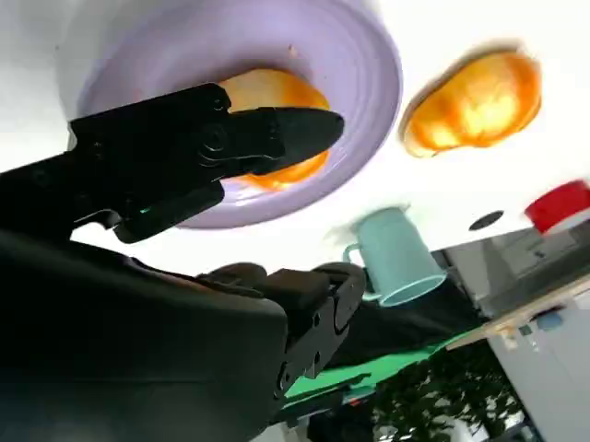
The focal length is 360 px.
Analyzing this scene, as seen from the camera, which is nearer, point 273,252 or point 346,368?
point 273,252

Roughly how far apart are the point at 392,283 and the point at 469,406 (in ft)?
14.451

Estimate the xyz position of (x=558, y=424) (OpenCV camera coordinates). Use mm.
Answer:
(1629, 1244, 2222)

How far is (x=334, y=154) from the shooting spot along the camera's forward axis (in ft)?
0.908

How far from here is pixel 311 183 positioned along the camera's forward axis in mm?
296

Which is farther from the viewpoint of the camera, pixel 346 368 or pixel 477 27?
pixel 346 368

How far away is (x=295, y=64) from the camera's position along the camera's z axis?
20.7cm

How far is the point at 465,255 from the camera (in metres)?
2.091

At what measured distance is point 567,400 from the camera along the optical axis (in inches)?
83.62

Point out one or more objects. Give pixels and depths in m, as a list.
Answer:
- plate (359, 55): 0.209 m
- bread (277, 92): 0.189 m

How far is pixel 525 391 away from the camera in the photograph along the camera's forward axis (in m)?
2.399

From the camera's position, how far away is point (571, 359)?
2.027 meters

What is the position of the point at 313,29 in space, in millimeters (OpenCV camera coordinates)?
(9, -102, 187)

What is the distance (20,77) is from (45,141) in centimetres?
4.2

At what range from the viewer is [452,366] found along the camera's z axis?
4009 mm

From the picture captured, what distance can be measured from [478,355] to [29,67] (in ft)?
15.220

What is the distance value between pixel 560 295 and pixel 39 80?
2014mm

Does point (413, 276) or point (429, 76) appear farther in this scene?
point (413, 276)
